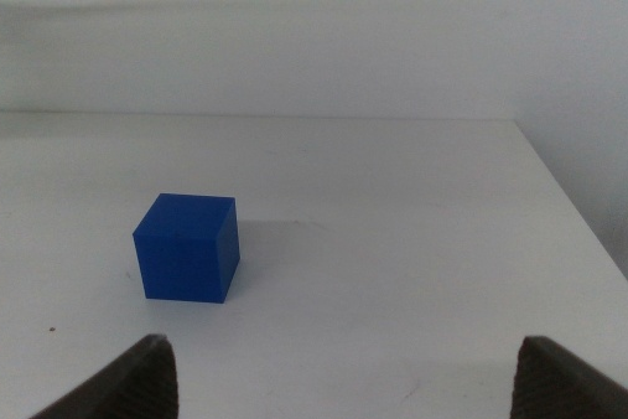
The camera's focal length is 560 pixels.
remaining end effector advance to the blue cube:
21.7 centimeters
the blue cube side relative to gripper (left/right):
Left
